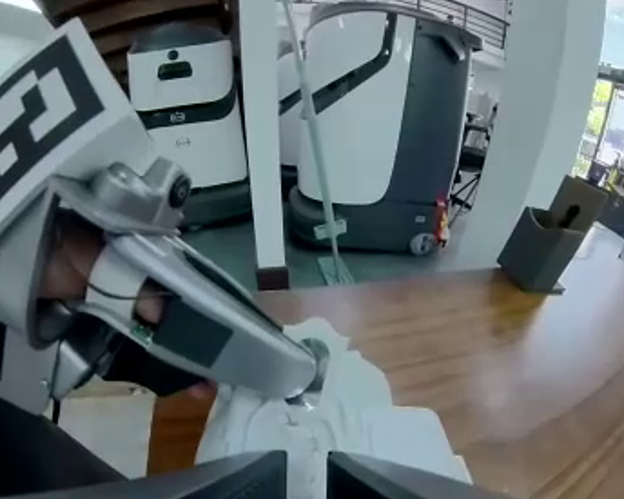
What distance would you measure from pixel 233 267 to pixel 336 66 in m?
0.897

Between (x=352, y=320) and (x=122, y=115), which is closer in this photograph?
(x=122, y=115)

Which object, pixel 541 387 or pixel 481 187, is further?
pixel 481 187

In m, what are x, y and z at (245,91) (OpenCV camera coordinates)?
(-0.177, -0.443, 0.733)

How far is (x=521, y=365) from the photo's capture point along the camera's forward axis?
8.45 inches

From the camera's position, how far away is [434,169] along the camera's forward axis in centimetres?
114.2

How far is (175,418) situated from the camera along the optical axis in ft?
0.551

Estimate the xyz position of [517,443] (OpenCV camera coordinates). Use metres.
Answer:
(0.163, 0.139, 0.146)

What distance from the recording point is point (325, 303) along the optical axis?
29.3cm

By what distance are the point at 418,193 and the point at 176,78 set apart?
1223 mm

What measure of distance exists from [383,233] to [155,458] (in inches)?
47.52

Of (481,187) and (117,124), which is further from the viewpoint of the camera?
(481,187)

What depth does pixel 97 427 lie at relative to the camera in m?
0.760

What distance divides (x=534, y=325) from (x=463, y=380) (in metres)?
0.151

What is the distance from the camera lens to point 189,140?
1305mm

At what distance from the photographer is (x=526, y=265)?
0.331 meters

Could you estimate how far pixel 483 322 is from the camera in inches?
10.68
